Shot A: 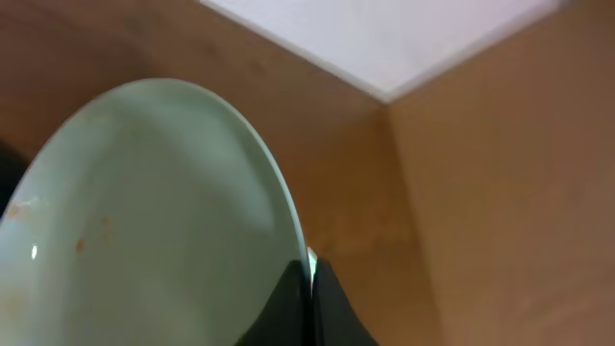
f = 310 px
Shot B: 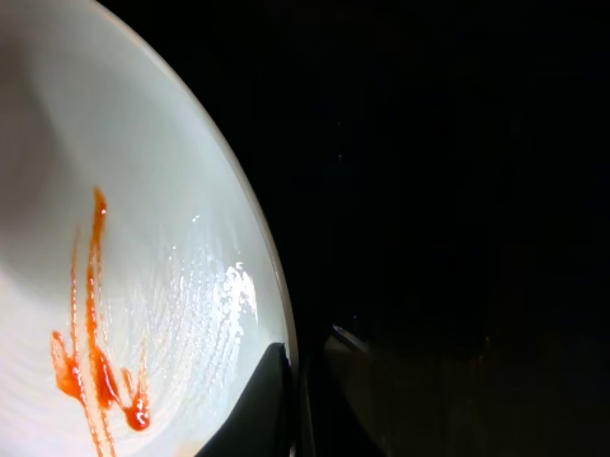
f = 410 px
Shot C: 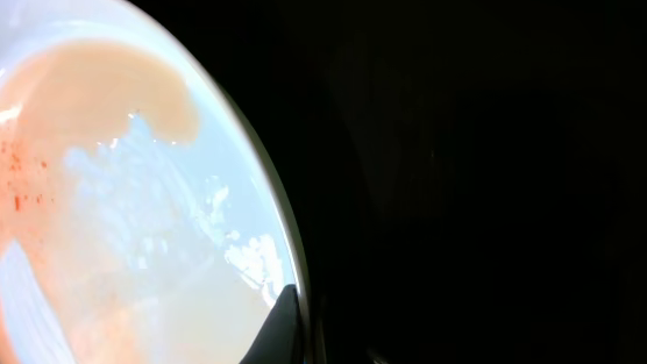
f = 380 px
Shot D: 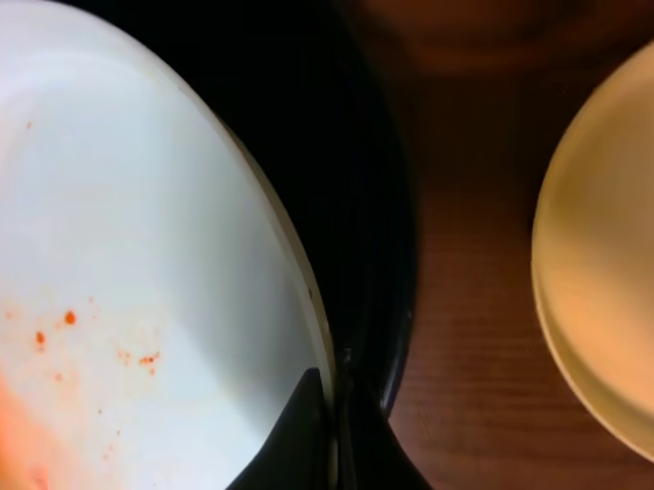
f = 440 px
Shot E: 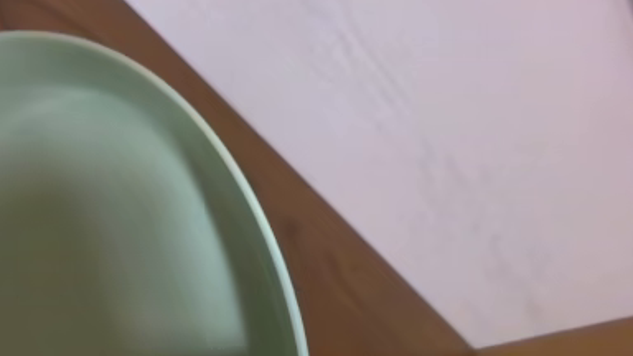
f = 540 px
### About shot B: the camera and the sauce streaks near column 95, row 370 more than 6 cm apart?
Yes.

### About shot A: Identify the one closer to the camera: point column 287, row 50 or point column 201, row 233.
point column 201, row 233

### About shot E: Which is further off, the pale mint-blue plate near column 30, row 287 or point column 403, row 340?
point column 403, row 340

